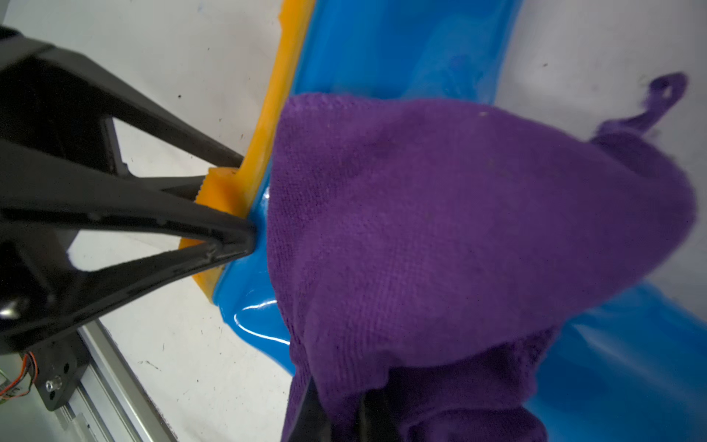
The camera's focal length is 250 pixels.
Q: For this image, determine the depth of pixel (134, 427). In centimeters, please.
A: 20.8 centimetres
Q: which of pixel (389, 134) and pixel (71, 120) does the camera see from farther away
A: pixel (71, 120)
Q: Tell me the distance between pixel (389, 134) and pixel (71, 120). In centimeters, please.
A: 12.6 centimetres
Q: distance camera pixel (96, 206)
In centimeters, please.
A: 6.7 centimetres
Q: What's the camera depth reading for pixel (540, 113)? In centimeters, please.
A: 11.7 centimetres
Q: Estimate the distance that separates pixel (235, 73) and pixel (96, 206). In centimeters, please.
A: 14.7 centimetres
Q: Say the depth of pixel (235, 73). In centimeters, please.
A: 17.9 centimetres
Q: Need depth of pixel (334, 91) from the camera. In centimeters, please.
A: 8.6 centimetres
